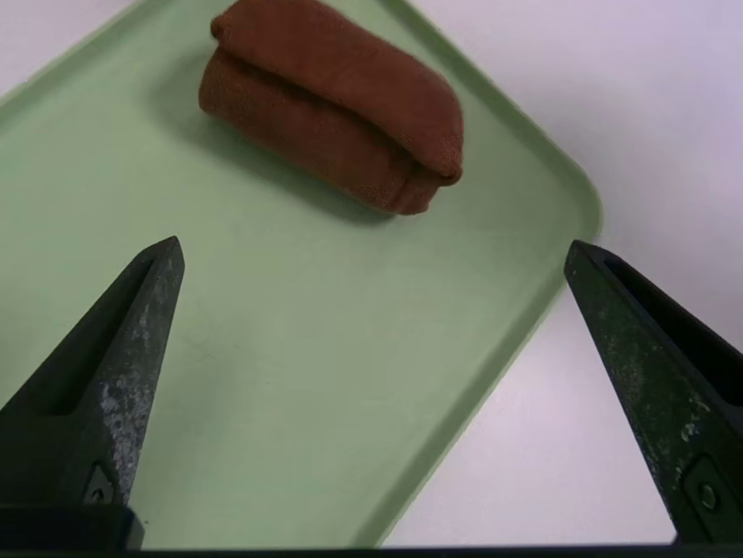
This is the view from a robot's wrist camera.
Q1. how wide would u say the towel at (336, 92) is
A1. 6.6 cm

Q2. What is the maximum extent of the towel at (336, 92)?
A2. 12.1 cm

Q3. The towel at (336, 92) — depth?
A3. 21.3 cm

